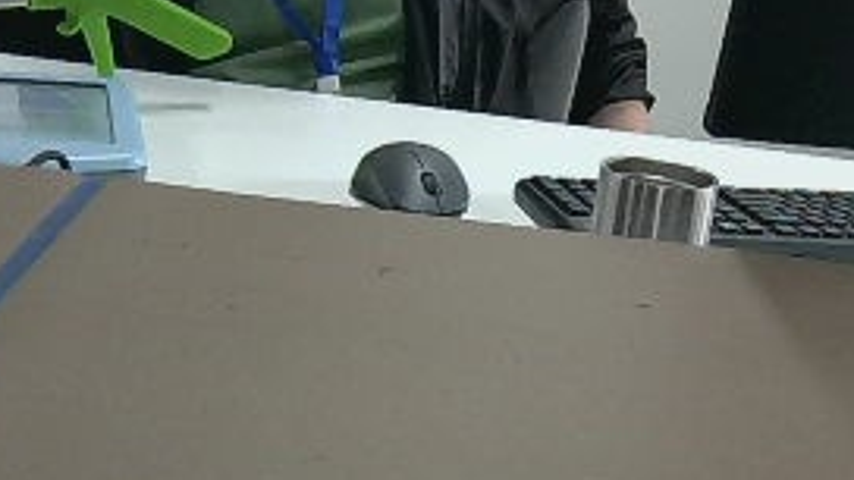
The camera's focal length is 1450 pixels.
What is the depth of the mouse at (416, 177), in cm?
101.4
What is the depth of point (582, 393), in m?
0.471
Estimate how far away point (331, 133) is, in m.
1.160
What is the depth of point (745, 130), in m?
0.718
